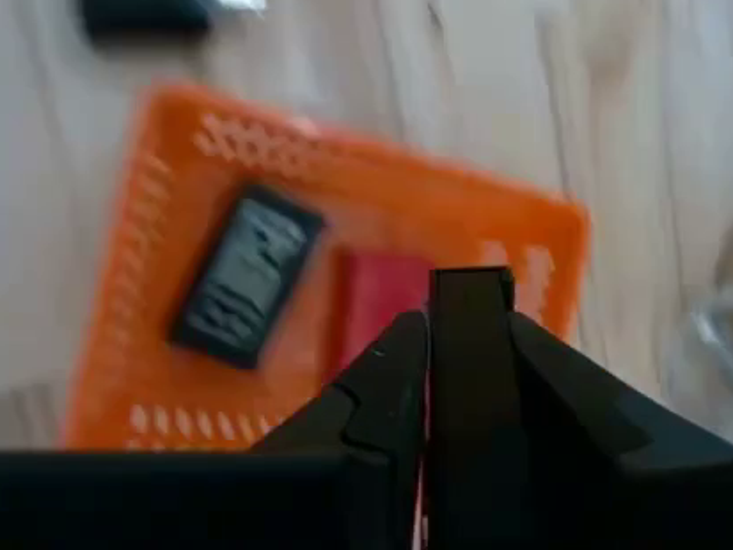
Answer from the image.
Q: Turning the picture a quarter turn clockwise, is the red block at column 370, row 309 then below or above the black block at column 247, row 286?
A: below
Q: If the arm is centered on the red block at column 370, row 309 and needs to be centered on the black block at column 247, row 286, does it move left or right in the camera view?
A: left
